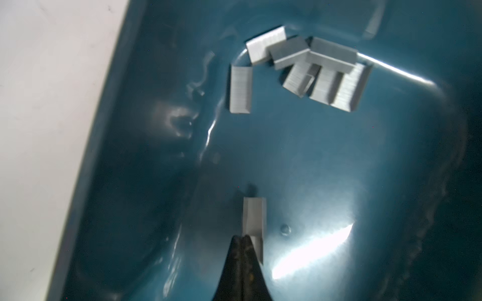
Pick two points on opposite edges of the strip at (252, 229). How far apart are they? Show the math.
Real span ~ 1.4 cm
Endpoints: (242, 229), (265, 230)
Apparent span = sqrt((265 - 242)**2 + (230 - 229)**2) = 23 px
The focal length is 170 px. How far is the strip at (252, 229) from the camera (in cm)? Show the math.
Distance = focal length * real span / apparent span = 170 * 1.4 / 23 = 10.3 cm
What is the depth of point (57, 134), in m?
0.131
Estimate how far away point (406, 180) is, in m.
0.098
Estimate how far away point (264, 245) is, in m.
0.111
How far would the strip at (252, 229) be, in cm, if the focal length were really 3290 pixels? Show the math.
Distance = focal length * real span / apparent span = 3290 * 1.4 / 23 = 200.3 cm
